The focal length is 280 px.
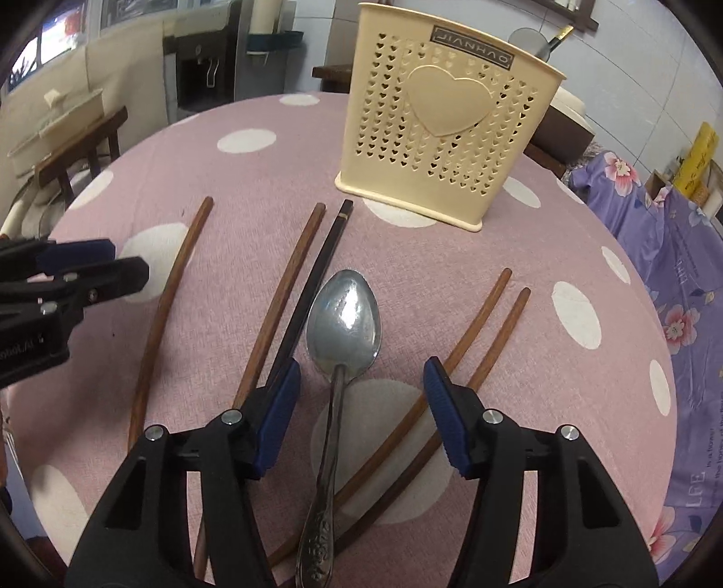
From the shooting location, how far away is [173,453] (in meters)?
0.059

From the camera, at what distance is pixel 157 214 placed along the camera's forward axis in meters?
0.173

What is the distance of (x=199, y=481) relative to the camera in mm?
85

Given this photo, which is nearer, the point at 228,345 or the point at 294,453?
the point at 294,453

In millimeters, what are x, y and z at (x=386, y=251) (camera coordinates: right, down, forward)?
(17, -28, 187)

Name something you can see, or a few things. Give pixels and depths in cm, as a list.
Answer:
- cream perforated utensil holder (445, 118): 15.4 cm
- polka-dot tablecloth (253, 181): 21.3 cm
- metal spoon (342, 312): 13.1 cm

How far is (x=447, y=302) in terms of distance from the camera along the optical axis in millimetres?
170

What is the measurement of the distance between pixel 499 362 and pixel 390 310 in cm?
7.4

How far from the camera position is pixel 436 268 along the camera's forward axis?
187 millimetres

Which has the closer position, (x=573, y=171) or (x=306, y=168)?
(x=306, y=168)

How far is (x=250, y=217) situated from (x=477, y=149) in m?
0.171

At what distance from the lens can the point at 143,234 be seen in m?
0.159

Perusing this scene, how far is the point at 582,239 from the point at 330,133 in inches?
13.99

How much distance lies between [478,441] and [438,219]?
188 millimetres

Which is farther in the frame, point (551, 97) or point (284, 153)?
point (284, 153)

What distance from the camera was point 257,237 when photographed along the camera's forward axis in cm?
17.5

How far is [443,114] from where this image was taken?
15.3 cm

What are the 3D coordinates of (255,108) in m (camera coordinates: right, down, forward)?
(-0.164, -0.282, 0.336)
